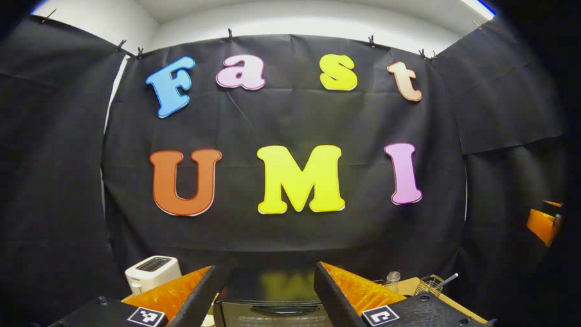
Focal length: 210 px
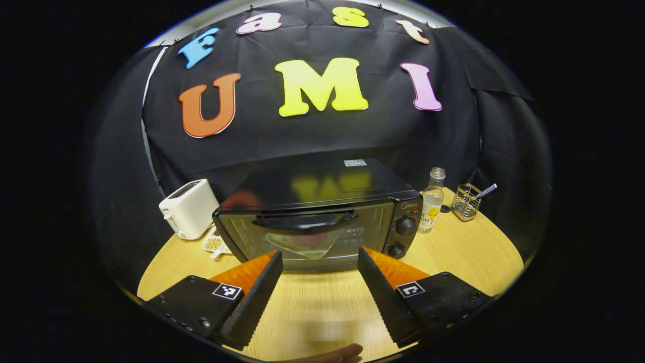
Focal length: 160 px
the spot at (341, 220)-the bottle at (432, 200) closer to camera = spot at (341, 220)
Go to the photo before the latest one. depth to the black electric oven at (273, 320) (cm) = 33
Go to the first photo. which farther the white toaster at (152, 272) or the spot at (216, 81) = spot at (216, 81)
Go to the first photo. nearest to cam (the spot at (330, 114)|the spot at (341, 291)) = spot at (341, 291)
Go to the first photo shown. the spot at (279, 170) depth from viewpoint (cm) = 84
